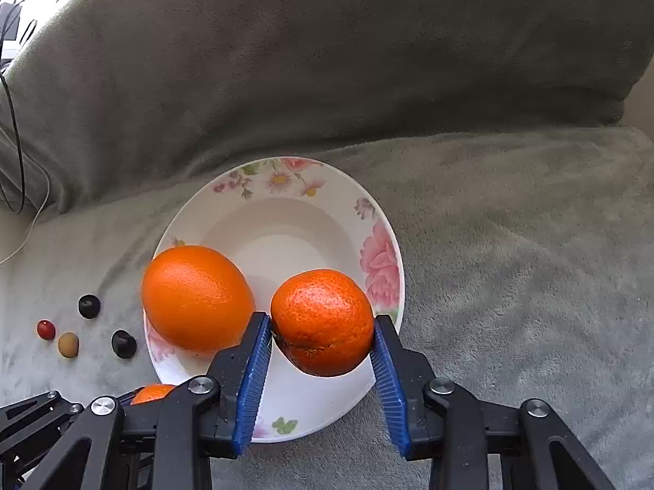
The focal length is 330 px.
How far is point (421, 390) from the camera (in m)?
0.077
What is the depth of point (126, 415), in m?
0.065
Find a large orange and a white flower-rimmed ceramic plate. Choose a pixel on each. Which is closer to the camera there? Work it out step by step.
Large orange: at (322, 318), depth ≈ 10.4 cm
White flower-rimmed ceramic plate: at (280, 216), depth ≈ 22.4 cm
Depths: 10.4 < 22.4
Answer: large orange
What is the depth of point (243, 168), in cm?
22.7
